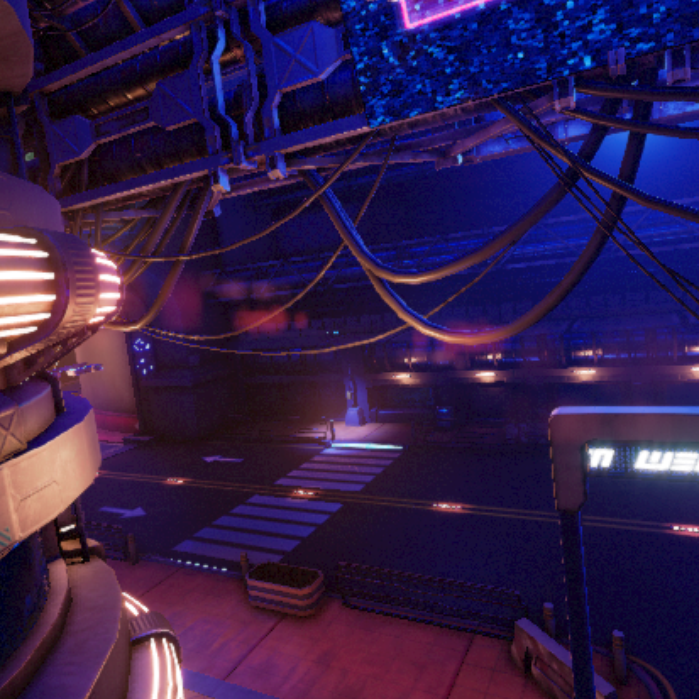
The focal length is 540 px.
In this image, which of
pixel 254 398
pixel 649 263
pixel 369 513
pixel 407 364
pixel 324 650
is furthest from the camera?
pixel 254 398

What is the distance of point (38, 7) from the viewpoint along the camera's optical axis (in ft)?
30.6

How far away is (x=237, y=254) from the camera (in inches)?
1490

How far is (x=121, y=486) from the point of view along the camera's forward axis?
2807cm

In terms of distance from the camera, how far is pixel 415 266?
95.2ft

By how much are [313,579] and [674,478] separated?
1207 cm

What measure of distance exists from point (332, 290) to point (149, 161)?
24.2 m

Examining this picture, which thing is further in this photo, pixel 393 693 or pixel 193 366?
pixel 193 366

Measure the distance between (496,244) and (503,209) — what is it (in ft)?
111

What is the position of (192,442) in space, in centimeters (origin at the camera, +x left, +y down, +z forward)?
(1004, 586, 3492)

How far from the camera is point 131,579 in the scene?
18.1 metres

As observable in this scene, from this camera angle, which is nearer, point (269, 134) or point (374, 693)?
point (269, 134)

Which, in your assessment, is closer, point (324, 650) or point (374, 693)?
point (374, 693)

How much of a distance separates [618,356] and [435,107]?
24194 millimetres

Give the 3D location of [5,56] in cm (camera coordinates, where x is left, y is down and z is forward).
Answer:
(376, -321, 582)

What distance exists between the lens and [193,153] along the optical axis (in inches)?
354

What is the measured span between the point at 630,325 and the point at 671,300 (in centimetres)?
461

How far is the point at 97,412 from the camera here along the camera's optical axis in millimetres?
41669

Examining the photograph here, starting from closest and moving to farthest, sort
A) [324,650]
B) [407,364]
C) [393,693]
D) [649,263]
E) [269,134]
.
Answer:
[269,134], [393,693], [324,650], [649,263], [407,364]

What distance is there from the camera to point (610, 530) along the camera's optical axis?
58.3 ft

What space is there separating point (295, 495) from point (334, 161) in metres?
18.7

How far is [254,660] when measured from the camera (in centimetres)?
1342

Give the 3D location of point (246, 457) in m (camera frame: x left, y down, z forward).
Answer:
(5.72, 5.93, 30.33)
